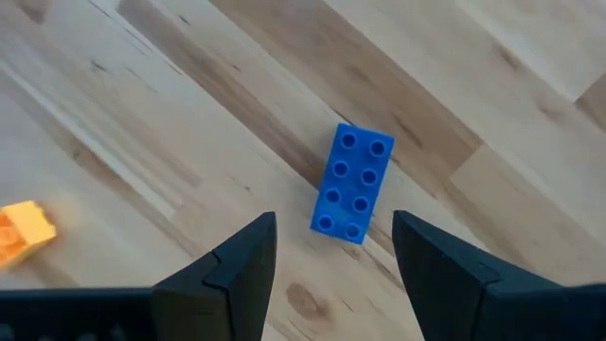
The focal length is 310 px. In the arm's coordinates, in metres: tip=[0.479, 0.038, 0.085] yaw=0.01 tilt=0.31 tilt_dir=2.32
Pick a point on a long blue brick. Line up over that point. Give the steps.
Long blue brick: at (350, 183)
Where the gripper would land: (351, 190)
Error right in the picture ≈ -0.001 m
Error up in the picture ≈ 0.004 m
Picture right, in the arm's axes = (cos(yaw), sin(yaw)) = (cos(0.01), sin(0.01)) = (1.000, 0.010)
Picture up, in the arm's axes = (-sin(yaw), cos(yaw)) = (-0.010, 1.000)
Move = error right × picture right + error up × picture up = -0.001 × (1.000, 0.010) + 0.004 × (-0.010, 1.000) = (-0.001, 0.004) m
New position = tip + move = (0.479, 0.038) + (-0.001, 0.004) = (0.478, 0.042) m
Length of the move = √((-0.001)² + 0.004²) = 0.004 m
Lined up before moving (within 0.02 m)? 0.004 < 0.02, so yes
